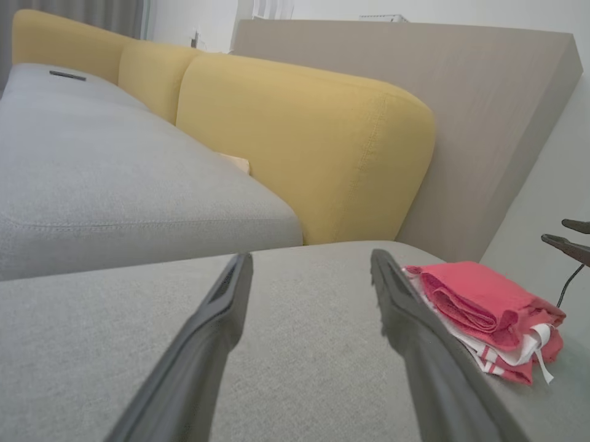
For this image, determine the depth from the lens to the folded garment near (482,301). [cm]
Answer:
about 29.9 cm
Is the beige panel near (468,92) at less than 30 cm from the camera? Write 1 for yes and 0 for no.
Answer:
0
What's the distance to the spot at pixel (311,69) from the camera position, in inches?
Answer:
about 34.3 in
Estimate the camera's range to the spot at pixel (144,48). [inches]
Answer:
about 72.0 in
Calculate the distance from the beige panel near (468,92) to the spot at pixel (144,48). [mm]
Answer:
about 1845 mm
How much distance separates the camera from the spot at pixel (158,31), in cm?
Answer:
about 257.0 cm
